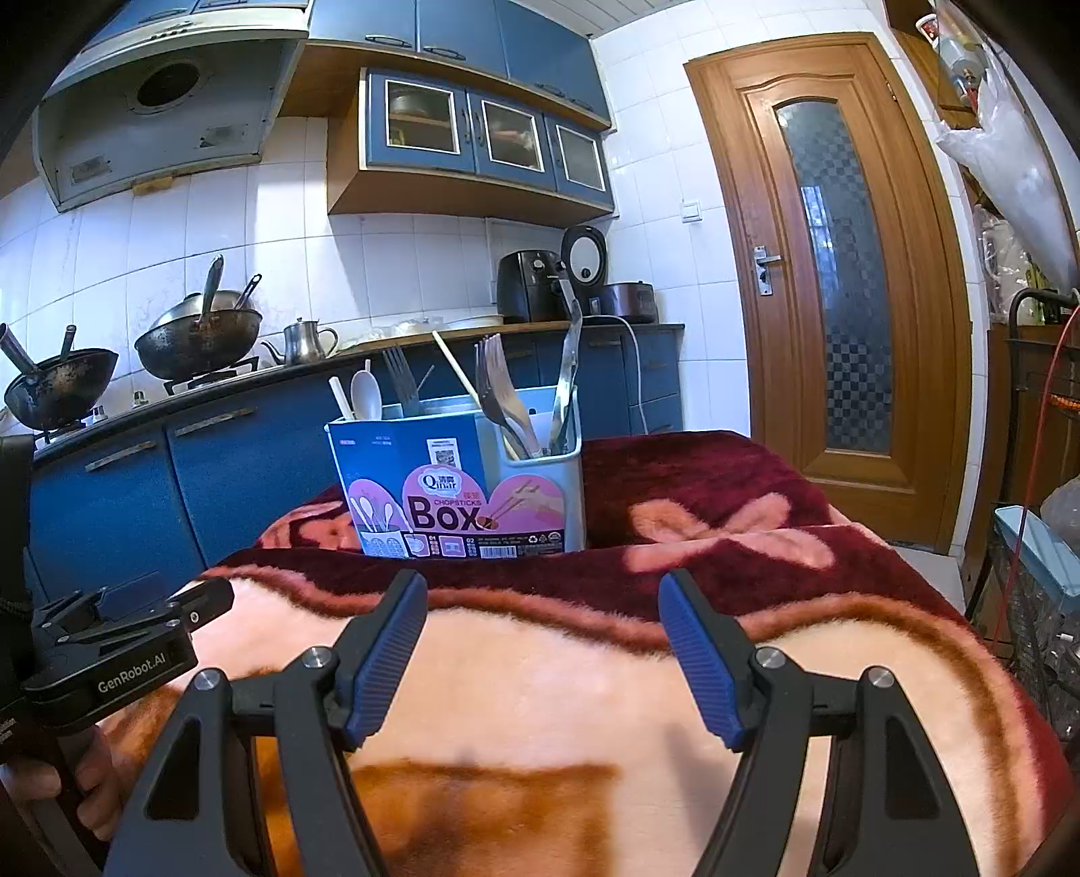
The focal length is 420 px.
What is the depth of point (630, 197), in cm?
142.9
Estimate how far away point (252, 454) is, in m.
0.58
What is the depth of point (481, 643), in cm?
19.6
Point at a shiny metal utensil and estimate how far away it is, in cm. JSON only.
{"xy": [485, 394], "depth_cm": 24.4}
